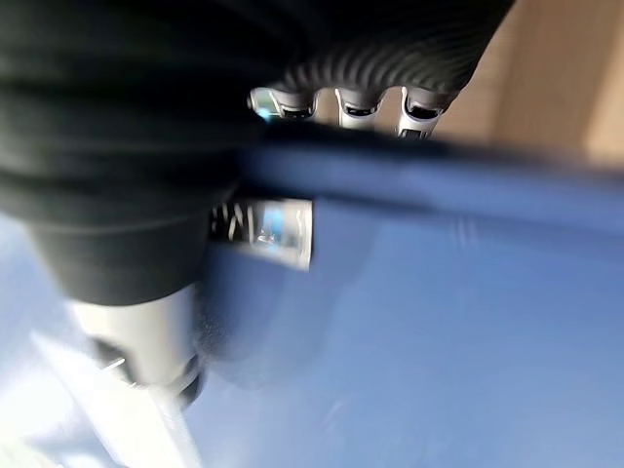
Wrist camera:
Compute the depth of the surface at (349, 144) in camera coordinates. About 74 millimeters from the camera.
Checking: how far is the surface at (345, 147) from my camera right now? Maybe 74 millimeters.
Depth estimate for the surface at (474, 371), please. The camera is 86 millimeters from the surface at (474, 371).
